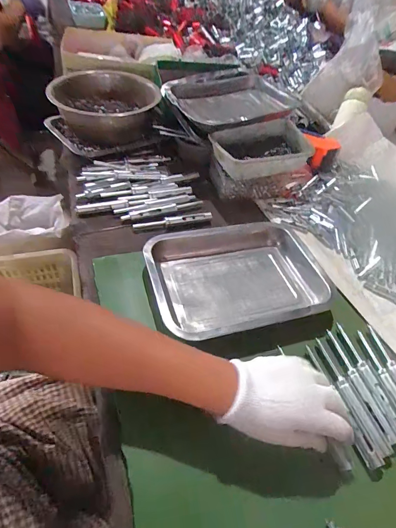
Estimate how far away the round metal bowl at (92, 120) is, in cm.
72.8
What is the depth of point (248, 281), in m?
0.470
